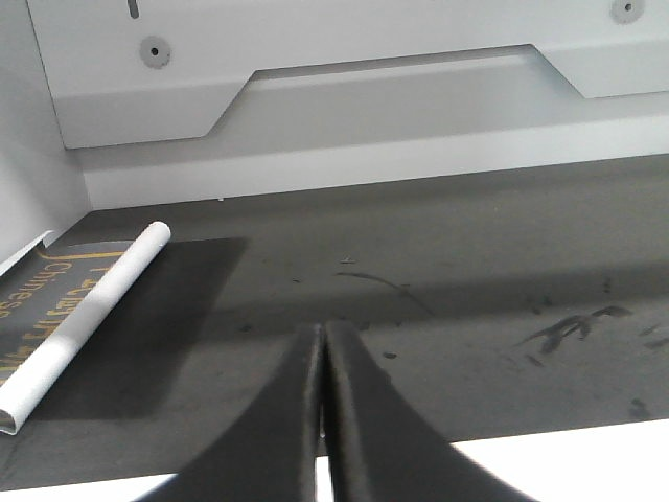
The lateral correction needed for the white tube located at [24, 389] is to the left.
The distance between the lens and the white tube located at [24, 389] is 16.8 inches.
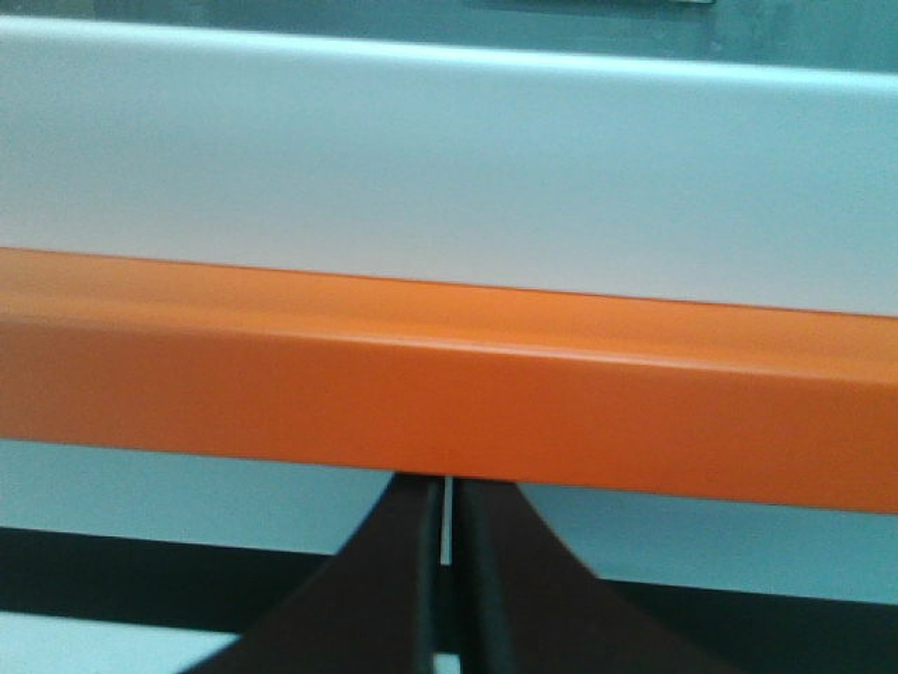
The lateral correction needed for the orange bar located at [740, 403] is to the right.
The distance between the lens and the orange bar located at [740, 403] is 3.7 inches.
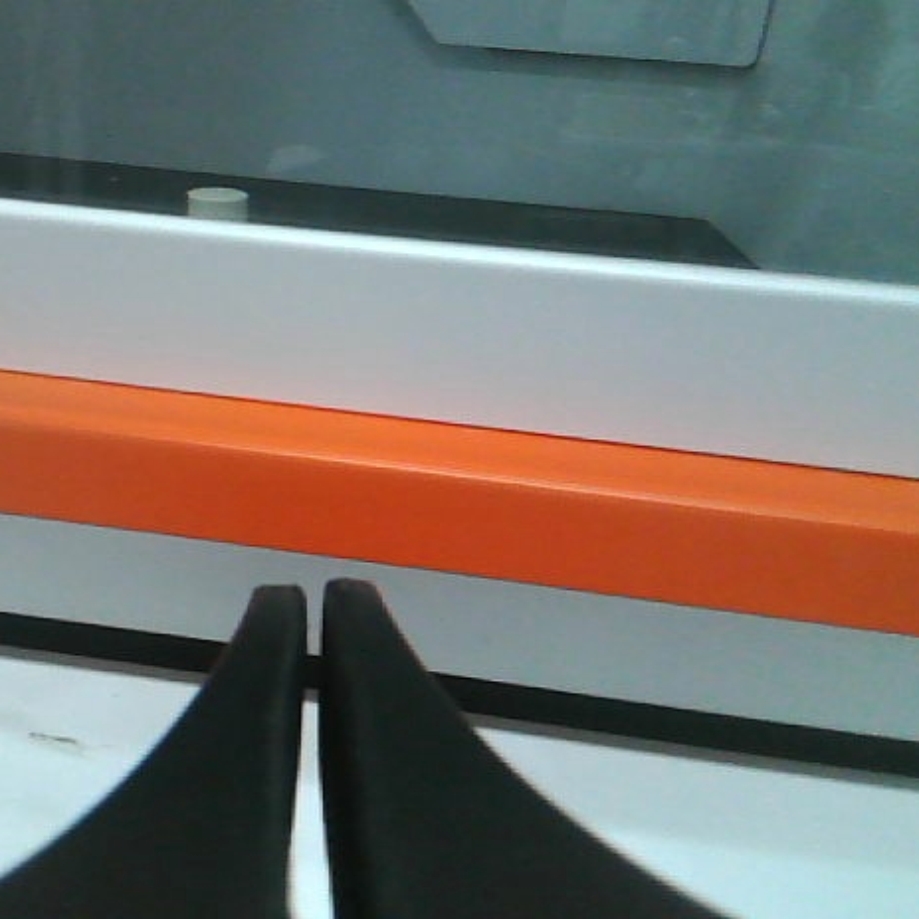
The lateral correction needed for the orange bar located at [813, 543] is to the right.
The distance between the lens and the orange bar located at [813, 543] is 7.5 inches.
